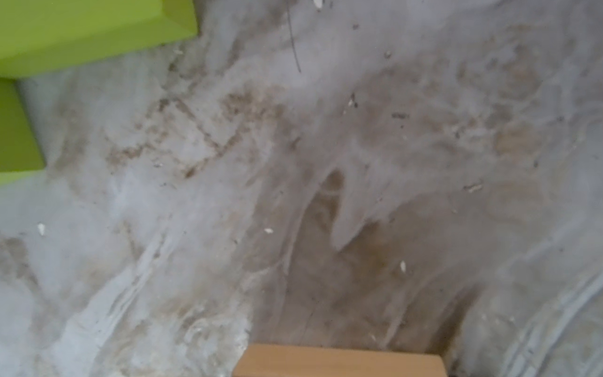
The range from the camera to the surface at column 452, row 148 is 8.0 cm.
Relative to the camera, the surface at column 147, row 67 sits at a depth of 9.6 cm.
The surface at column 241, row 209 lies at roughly 9.5 cm from the camera.
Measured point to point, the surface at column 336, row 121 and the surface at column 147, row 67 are 5.4 cm apart.
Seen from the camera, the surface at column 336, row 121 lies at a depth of 8.6 cm.
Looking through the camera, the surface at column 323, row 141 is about 8.7 cm away.
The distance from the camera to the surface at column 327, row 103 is 8.6 cm.
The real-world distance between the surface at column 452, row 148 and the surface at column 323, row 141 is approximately 3.4 cm.
